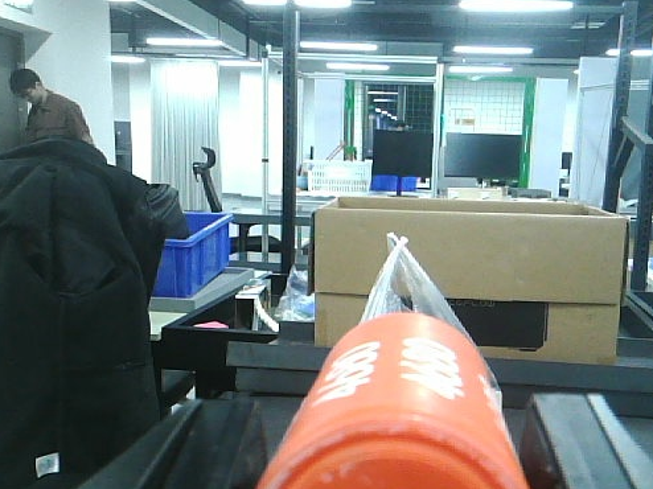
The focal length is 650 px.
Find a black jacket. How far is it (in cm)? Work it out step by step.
Location: (68, 230)
Edge pixels: (69, 140), (69, 472)
Apparent span = 472 - 140 = 332 px
True span ≈ 56.5 cm
Distance from the camera = focal length × true span / apparent span = 650 × 56.5 / 332 = 110.6 cm
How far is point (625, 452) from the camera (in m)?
0.09
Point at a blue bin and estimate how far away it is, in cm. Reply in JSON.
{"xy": [193, 262], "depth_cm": 156.5}
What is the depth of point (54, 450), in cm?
98.6
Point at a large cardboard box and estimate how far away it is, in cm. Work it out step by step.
Location: (528, 272)
Edge pixels: (313, 266), (623, 285)
Apparent span = √((623 - 313)² + (285 - 266)²) = 311 px
True span ≈ 45.4 cm
Distance from the camera = focal length × true span / apparent span = 650 × 45.4 / 311 = 94.9 cm
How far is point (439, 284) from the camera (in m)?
0.95
